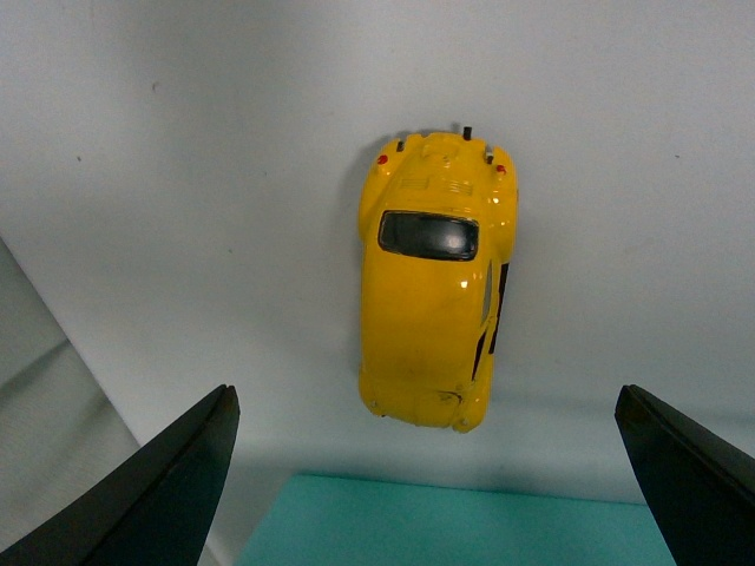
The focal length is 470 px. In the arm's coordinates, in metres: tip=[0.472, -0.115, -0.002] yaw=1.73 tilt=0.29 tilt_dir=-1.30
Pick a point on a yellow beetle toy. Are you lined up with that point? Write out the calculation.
Yellow beetle toy: pixel (431, 296)
Spot straight below the gripper: (440, 318)
Error right in the picture ~ -0.003 m
Error up in the picture ~ 0.005 m
Picture right, in the arm's axes = (cos(yaw), sin(yaw)) = (cos(1.73), sin(1.73)) = (-0.159, 0.987)
Picture up, in the arm's axes = (-sin(yaw), cos(yaw)) = (-0.987, -0.159)
Move = error right * picture right + error up * picture up = -0.003 * (-0.159, 0.987) + 0.005 * (-0.987, -0.159) = (-0.004, -0.004) m
Goal = tip + move = (0.472, -0.115) + (-0.004, -0.004) = (0.468, -0.119) m
Length of the move = sqrt((-0.004)**2 + (-0.004)**2) = 0.006 m
Lined up (within 0.02 m)? 0.006 < 0.02, so yes
